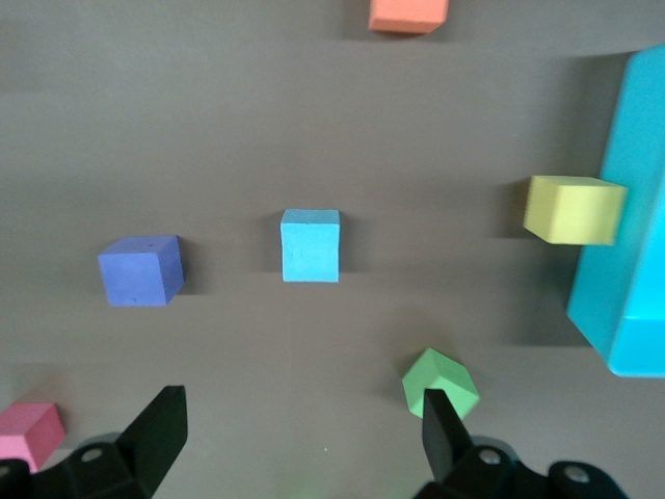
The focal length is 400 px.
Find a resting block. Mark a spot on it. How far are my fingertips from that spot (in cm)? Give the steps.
Where the fingertips would meet: at (308, 397), depth ≈ 16.4 cm
Resting block: at (141, 265), depth ≈ 41.1 cm
Ahead = object depth − fingertip depth = 41.1 − 16.4 = 24.7 cm
Right of the fingertips ≈ -18.7 cm
Down from the fingertips ≈ -4.5 cm
Straight-line distance = √(ahead² + right² + down²) = √(24.7² + (-18.7)² + (-4.5)²) = 31.3 cm
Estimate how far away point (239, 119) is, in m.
0.42
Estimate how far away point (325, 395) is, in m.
0.54
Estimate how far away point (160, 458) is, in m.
0.13
